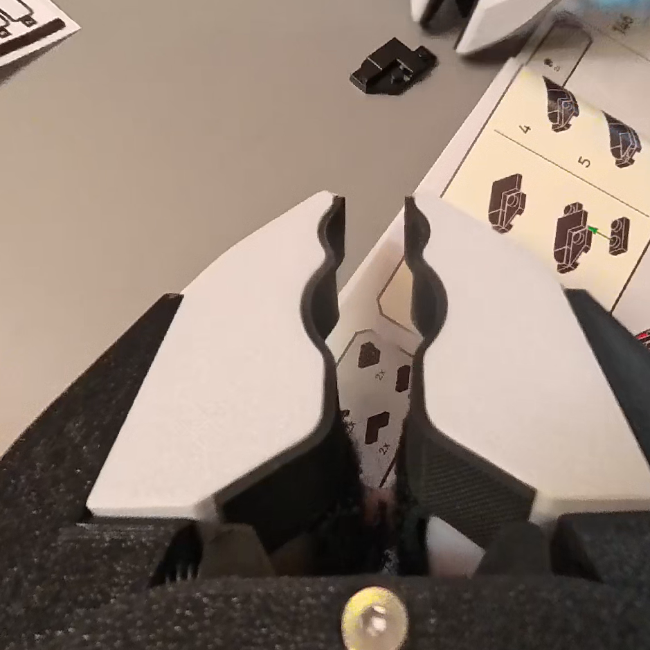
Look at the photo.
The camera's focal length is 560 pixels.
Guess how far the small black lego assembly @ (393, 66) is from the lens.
0.190 m
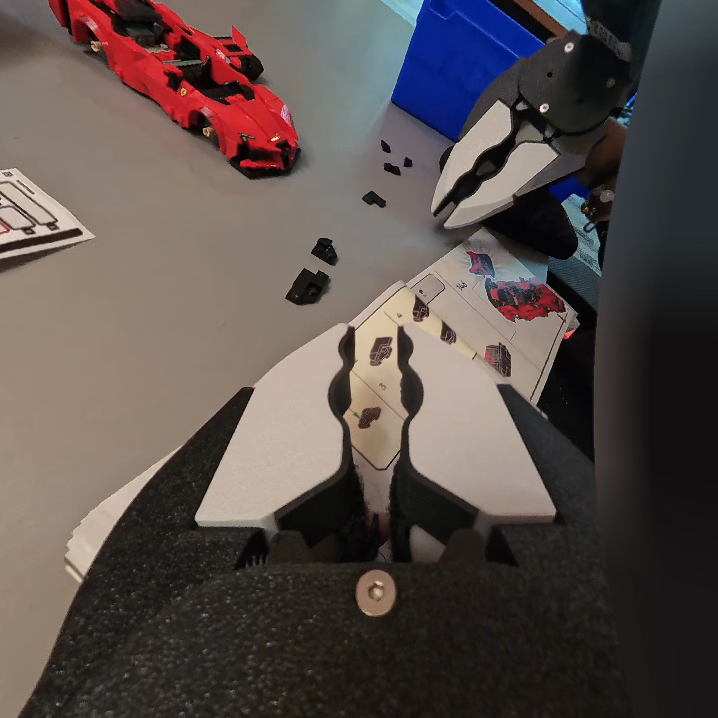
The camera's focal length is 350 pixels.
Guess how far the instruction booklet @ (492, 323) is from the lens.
0.269 m
